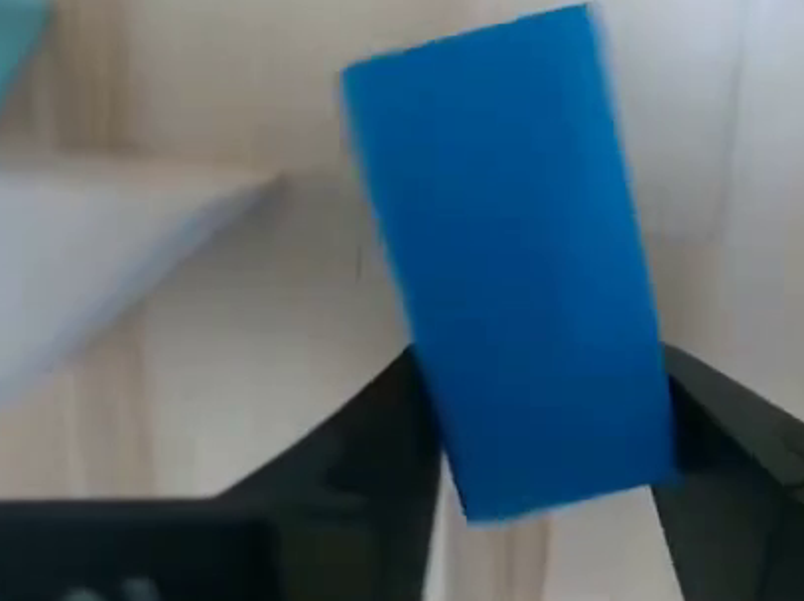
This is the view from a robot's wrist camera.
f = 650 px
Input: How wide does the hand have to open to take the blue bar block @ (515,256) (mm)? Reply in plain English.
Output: Somewhere near 31 mm.
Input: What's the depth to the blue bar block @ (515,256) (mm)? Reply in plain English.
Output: Looks like 81 mm.
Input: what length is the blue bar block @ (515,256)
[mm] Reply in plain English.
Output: That's around 61 mm.
